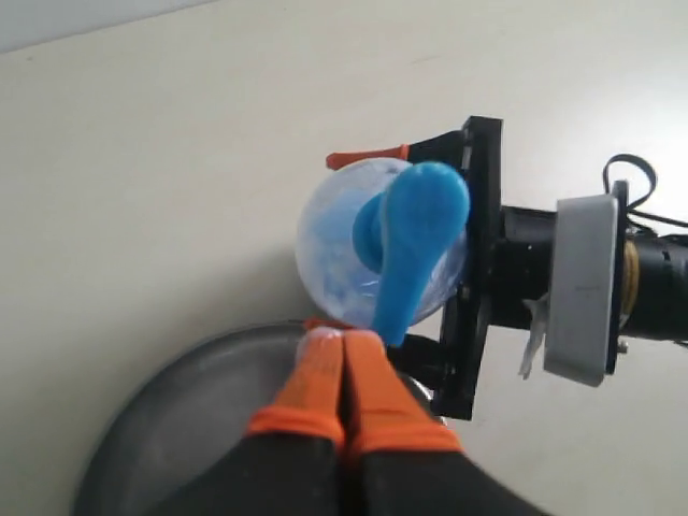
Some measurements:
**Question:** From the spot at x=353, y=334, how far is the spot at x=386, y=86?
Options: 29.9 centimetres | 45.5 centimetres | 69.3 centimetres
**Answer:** 45.5 centimetres

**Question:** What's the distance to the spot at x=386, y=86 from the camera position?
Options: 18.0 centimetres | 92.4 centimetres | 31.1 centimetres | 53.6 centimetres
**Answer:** 53.6 centimetres

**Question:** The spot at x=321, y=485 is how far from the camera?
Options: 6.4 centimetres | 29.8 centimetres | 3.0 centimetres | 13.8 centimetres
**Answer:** 6.4 centimetres

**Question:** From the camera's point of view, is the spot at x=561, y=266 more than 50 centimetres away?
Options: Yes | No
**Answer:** No

